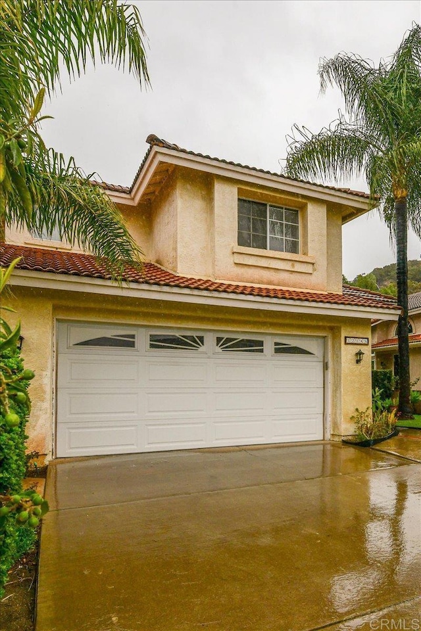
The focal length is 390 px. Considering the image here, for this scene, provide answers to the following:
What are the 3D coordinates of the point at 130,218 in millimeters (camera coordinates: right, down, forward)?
(-2264, -2749, 10977)

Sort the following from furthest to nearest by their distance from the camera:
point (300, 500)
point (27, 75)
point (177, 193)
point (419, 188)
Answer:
point (419, 188) > point (177, 193) > point (300, 500) > point (27, 75)

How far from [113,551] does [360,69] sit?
13806 mm

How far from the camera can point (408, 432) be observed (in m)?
10.5

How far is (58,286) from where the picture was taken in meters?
6.43

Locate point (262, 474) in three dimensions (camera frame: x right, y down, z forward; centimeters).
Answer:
(85, 263, 639)

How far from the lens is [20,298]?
6.61 m

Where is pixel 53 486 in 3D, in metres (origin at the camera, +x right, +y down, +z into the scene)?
(-2.30, 2.50, 5.68)

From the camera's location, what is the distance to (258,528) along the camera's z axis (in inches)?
168

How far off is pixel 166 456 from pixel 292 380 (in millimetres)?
3419

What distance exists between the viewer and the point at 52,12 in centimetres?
387

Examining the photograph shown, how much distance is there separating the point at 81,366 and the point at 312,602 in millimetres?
5589

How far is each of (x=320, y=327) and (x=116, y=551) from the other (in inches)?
273

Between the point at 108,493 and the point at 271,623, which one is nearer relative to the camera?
the point at 271,623

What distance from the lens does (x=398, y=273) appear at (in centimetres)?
1283

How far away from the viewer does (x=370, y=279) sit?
1384 inches

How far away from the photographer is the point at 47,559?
11.6 feet

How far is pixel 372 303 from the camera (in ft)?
30.0

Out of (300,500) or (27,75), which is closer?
(27,75)

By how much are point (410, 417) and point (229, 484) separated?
890 cm

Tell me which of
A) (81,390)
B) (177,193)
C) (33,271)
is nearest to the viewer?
(33,271)

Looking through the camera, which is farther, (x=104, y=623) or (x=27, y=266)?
(x=27, y=266)

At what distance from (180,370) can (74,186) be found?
164 inches
